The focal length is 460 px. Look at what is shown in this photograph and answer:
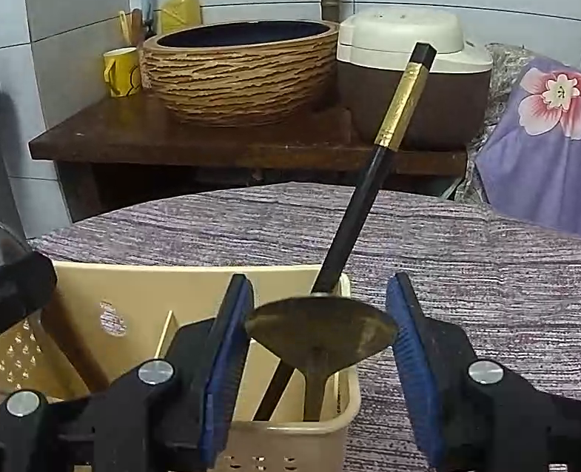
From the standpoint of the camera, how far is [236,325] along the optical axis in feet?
0.345

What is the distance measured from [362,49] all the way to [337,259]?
497 mm

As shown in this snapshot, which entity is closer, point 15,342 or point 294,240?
point 15,342

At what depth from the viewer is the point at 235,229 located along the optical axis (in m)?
0.484

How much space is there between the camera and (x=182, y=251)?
0.452m

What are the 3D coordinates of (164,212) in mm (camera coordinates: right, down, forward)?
(-147, -25, 519)

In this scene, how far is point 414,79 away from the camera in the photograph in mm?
149

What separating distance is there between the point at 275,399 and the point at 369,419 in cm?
13.3

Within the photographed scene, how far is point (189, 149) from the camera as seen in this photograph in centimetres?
71.1

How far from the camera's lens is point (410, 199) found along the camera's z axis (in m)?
0.514

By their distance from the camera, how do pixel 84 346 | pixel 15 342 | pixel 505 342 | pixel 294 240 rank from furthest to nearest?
pixel 294 240 → pixel 505 342 → pixel 84 346 → pixel 15 342

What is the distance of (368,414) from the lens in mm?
284

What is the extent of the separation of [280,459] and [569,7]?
116.7 centimetres

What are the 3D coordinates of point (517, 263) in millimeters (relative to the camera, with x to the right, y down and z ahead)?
(213, 32, 392)

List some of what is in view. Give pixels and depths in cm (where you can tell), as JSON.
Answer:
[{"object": "dark metal spoon", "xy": [320, 330], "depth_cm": 10.4}, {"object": "cream plastic utensil holder", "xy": [260, 470], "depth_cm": 13.3}, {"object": "gold band", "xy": [400, 111]}]

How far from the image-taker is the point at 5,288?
11.9 cm

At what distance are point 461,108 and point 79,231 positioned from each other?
52.8cm

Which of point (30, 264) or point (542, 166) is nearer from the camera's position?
point (30, 264)
